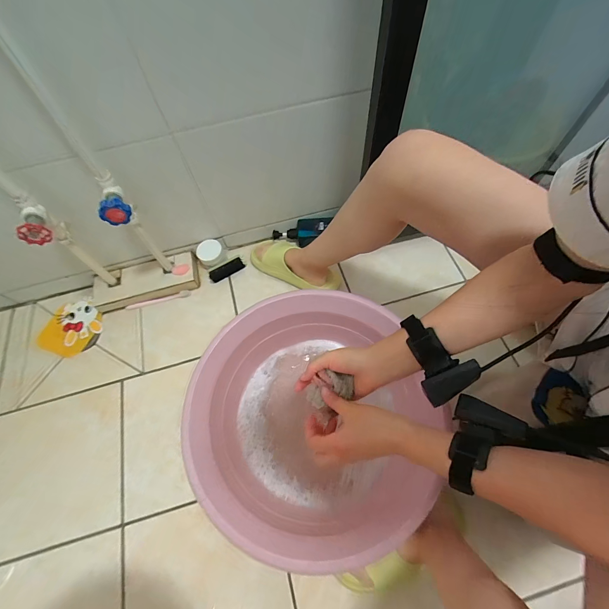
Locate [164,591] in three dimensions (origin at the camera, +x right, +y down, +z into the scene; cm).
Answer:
(-25.4, 52.4, 54.6)

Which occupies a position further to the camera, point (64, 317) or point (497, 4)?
point (64, 317)

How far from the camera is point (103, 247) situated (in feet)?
2.582

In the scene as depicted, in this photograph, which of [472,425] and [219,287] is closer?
[472,425]

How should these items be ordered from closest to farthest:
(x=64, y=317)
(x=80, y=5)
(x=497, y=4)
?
(x=80, y=5) < (x=497, y=4) < (x=64, y=317)

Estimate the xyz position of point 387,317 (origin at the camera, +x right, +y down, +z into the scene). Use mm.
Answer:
(163, 25, 586)

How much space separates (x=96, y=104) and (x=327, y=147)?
46.3cm

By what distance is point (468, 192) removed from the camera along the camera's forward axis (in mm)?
381

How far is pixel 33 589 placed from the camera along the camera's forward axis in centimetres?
58.5

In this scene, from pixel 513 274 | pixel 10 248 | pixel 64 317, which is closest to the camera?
pixel 513 274

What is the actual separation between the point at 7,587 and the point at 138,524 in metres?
0.262

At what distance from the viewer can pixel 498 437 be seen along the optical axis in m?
0.320

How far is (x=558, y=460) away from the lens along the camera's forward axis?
27.3 centimetres

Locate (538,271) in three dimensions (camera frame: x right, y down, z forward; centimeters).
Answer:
(23.8, -3.3, 30.3)

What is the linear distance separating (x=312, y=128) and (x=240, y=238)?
1.187 ft

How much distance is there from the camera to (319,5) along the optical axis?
0.389 meters

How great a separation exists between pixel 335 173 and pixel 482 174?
1.627 ft

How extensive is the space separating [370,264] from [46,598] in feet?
3.223

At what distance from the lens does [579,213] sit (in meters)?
0.246

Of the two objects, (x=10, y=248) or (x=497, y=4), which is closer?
(x=497, y=4)

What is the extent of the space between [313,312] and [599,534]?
493 millimetres

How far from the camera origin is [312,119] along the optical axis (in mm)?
655

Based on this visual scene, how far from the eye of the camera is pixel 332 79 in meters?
0.572
